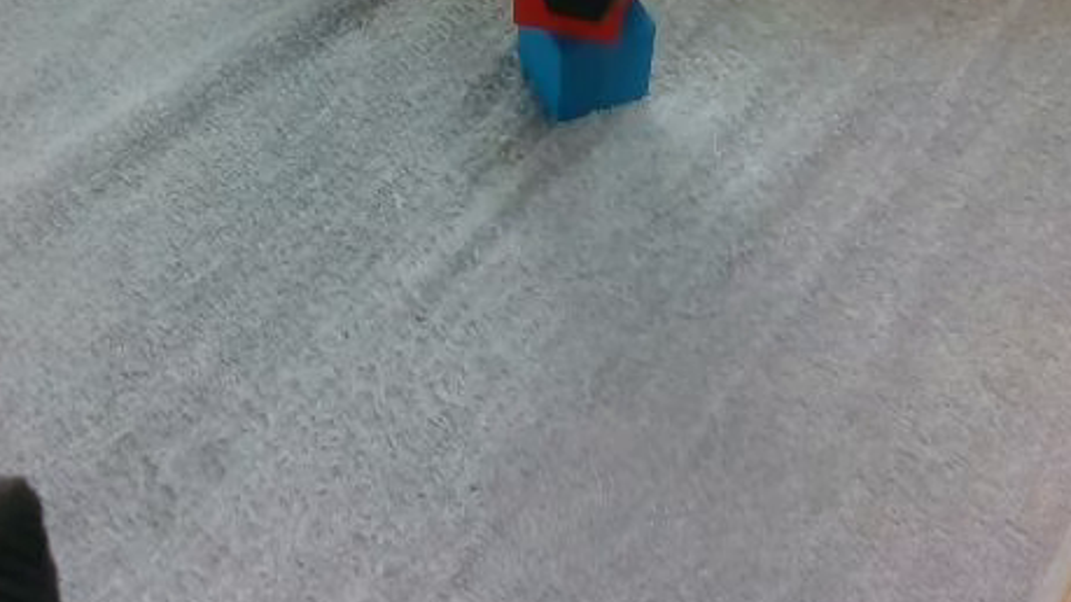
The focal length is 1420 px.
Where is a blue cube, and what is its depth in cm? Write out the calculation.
Pixel: (589, 64)
Endpoints: (528, 80), (651, 44)
Apparent size = sqrt((651 - 528)^2 + (80 - 44)^2) = 128 px
Actual size: about 5.0 cm
Depth = focal length * actual size / apparent size = 1420 * 5.0 / 128 = 55.5 cm
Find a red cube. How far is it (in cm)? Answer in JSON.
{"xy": [537, 1], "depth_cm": 48.0}
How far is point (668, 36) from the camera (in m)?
0.559
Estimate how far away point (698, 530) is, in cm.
42.4
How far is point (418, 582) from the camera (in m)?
0.412
